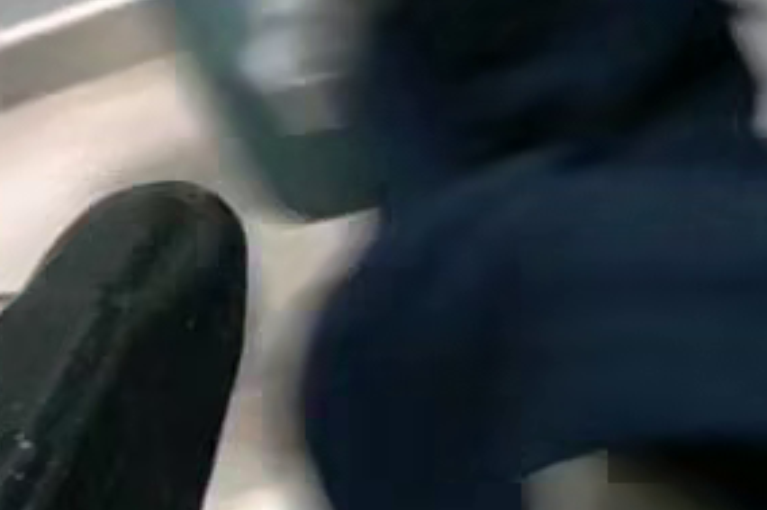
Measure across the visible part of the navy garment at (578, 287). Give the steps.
Physical span: about 13.8 cm
Edges: (325, 485), (761, 144)
Span in pixels = sqrt((761 - 325)^2 + (485 - 144)^2) = 554 px
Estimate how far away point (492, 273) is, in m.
0.241
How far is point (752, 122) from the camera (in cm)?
24.4
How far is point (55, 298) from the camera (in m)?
0.073
